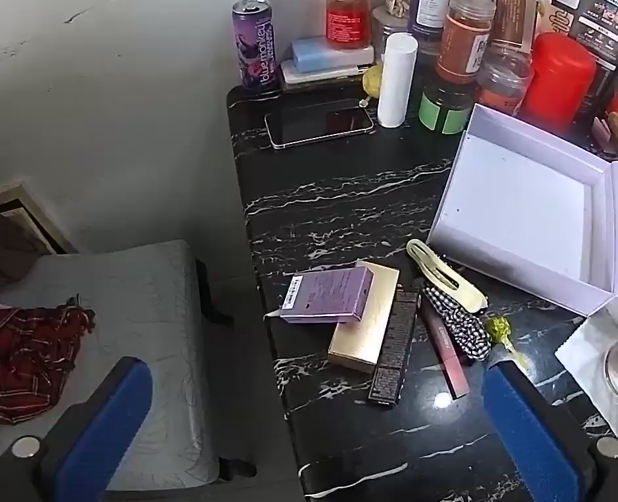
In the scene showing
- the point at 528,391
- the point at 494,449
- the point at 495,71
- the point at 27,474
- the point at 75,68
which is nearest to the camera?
the point at 27,474

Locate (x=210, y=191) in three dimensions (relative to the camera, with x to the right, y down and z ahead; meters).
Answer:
(-0.203, -0.122, 0.807)

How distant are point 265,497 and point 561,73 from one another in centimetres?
111.6

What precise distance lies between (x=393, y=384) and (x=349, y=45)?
17.87 inches

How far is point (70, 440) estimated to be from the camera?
0.229 ft

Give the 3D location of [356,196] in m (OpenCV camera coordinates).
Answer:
(0.058, -0.066, 0.480)

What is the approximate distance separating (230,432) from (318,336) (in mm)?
772

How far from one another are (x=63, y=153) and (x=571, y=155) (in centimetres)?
83.0

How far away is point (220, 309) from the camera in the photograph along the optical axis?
3.838 ft

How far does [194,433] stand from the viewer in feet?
1.974

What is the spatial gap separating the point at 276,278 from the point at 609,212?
1.384 ft

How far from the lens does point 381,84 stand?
49.2cm

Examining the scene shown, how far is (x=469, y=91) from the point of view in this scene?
0.476 m

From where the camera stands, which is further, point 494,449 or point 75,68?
point 75,68

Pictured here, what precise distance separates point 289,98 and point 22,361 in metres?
0.656

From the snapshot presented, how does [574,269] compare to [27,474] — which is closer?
[27,474]

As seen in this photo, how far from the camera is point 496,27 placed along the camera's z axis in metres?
0.426

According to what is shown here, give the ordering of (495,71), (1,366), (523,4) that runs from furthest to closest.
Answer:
1. (1,366)
2. (495,71)
3. (523,4)

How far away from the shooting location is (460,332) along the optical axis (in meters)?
0.369

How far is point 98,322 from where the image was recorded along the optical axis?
0.689 metres

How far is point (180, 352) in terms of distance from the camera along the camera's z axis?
67.1cm

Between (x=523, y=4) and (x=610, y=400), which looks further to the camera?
(x=523, y=4)

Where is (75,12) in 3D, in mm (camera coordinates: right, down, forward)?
(-332, -334, 424)
